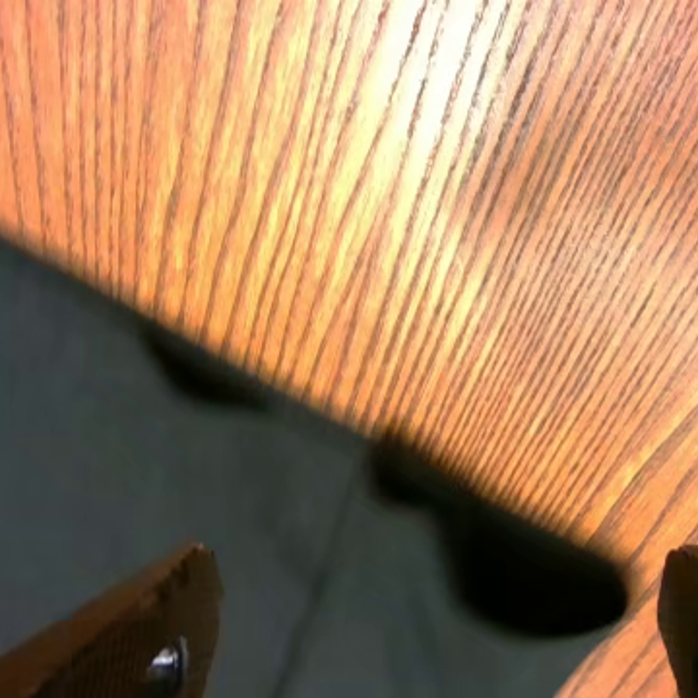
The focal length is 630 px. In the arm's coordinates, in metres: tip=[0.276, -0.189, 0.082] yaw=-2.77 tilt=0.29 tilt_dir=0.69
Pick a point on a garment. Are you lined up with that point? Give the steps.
Garment: pixel (49, 444)
Where the gripper would land: (529, 318)
Error right in the image ≈ -0.195 m
Error up in the image ≈ -0.088 m
Image right, in the arm's axes = (cos(yaw), sin(yaw)) = (cos(-2.77), sin(-2.77)) = (-0.932, -0.363)
Image up, in the arm's axes = (-sin(yaw), cos(yaw)) = (0.363, -0.932)
Move = error right × image right + error up × image up = -0.195 × (-0.932, -0.363) + (-0.088) × (0.363, -0.932) = (0.150, 0.153) m
New position = tip + move = (0.276, -0.189) + (0.150, 0.153) = (0.426, -0.036) m
Length of the move = √(0.150² + 0.153²) = 0.214 m
Lined up (within 0.02 m)? 0.214 ≥ 0.02, so no
